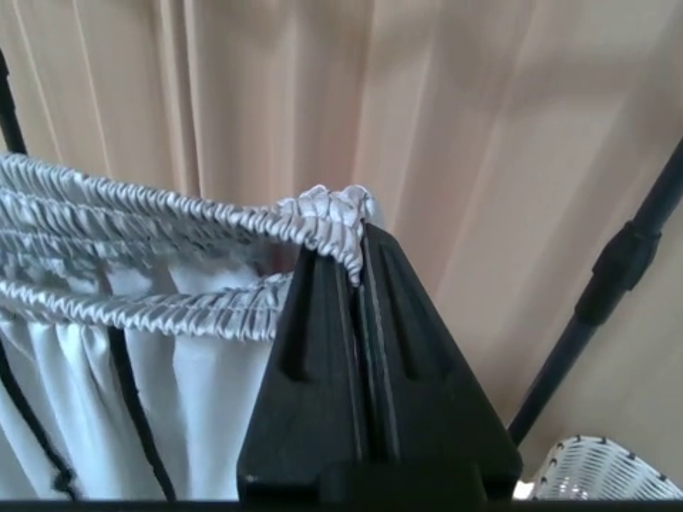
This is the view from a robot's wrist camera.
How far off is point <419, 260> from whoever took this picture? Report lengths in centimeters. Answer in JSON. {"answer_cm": 82.0}
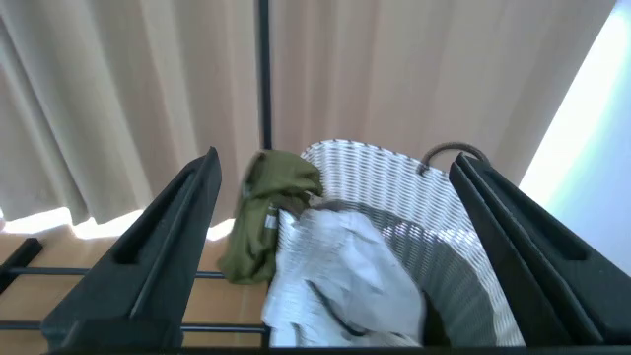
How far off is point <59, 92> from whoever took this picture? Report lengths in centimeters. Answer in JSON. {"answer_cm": 76.6}
